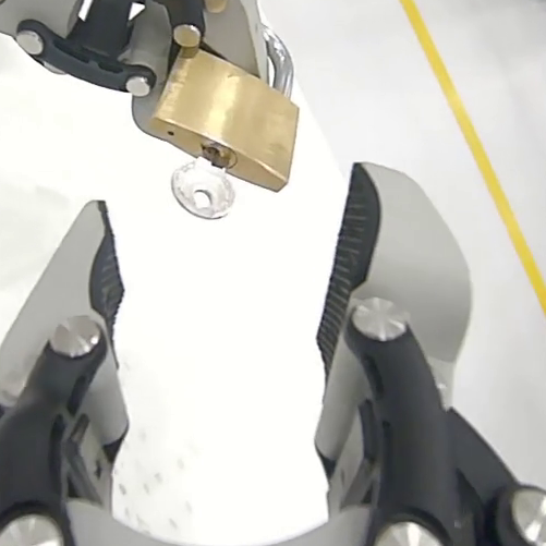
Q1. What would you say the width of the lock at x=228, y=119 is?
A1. around 0.030 meters

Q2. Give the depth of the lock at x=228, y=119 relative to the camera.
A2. around 0.156 meters

